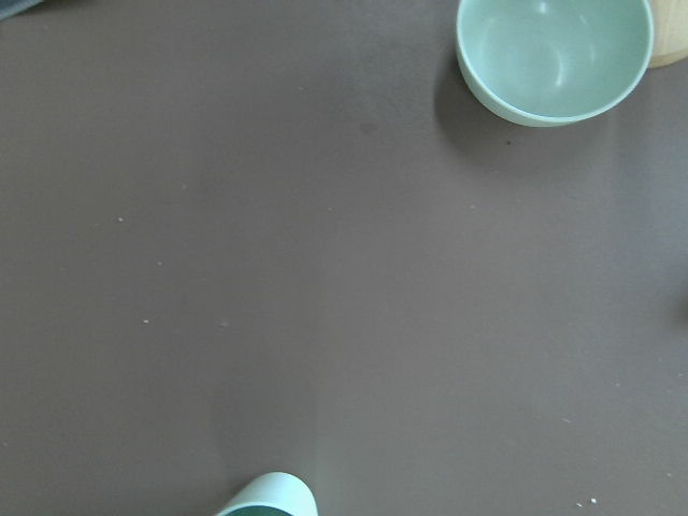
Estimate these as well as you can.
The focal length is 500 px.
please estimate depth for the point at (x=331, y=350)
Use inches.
Roughly 14.7 inches
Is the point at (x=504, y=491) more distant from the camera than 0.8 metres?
Nope
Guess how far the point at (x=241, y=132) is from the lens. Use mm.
Roughly 390 millimetres
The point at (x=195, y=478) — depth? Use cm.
Roughly 36.6 centimetres
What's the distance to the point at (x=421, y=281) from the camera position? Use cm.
Roughly 37.9 centimetres
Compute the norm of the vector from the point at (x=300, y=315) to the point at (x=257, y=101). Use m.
Roughly 0.171 metres
